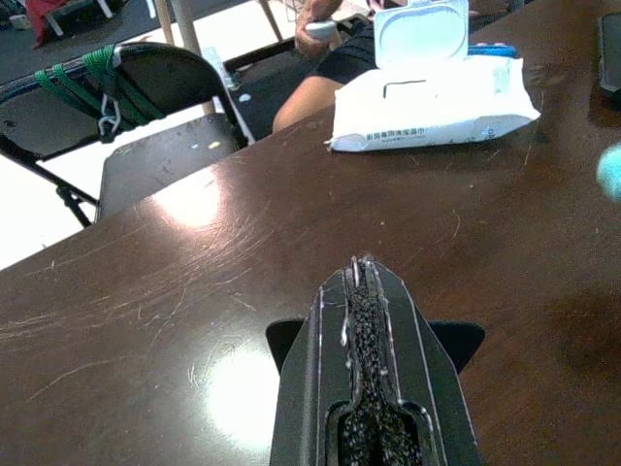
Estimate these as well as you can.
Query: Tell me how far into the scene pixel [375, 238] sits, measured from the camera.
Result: 29.1 centimeters
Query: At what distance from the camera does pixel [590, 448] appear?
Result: 18.1 centimeters
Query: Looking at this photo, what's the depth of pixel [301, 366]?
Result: 7.2 centimeters
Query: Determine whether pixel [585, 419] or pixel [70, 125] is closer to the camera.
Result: Pixel [585, 419]
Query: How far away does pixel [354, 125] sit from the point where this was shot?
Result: 35.2 centimeters
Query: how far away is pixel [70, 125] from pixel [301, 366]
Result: 80.6 centimeters
